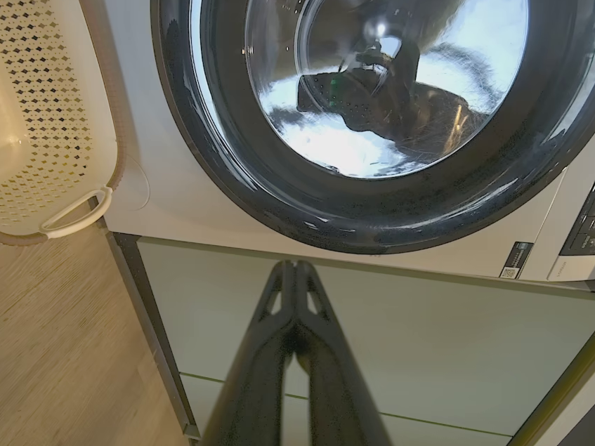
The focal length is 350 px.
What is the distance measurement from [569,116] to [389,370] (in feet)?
1.69

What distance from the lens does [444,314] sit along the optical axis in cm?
55.2

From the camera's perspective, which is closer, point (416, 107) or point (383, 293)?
point (416, 107)

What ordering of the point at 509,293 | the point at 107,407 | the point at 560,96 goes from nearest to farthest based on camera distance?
the point at 560,96 → the point at 509,293 → the point at 107,407

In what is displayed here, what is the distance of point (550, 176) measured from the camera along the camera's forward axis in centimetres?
36.8

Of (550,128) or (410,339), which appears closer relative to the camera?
(550,128)

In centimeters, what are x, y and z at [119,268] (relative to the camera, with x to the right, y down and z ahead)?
(-37.0, 9.6, 71.4)

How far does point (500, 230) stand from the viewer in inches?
17.87

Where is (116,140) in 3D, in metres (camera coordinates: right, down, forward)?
(-0.247, -0.114, 0.468)

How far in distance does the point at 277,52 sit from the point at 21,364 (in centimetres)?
58.3

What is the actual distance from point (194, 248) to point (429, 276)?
0.39 metres

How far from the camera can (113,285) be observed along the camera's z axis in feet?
2.30

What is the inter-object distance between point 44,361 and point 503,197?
2.342 ft

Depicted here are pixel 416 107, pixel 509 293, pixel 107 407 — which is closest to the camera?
pixel 416 107

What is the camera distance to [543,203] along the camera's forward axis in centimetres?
42.5

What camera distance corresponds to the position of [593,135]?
345mm

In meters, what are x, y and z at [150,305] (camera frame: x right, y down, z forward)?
(-0.316, 0.180, 0.741)

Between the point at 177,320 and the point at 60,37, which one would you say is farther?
the point at 177,320

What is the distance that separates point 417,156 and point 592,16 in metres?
0.21

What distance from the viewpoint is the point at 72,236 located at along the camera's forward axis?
1.905 ft

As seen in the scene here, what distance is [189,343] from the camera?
2.516 feet

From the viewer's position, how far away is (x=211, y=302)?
2.190 ft

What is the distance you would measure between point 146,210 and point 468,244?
1.645 ft
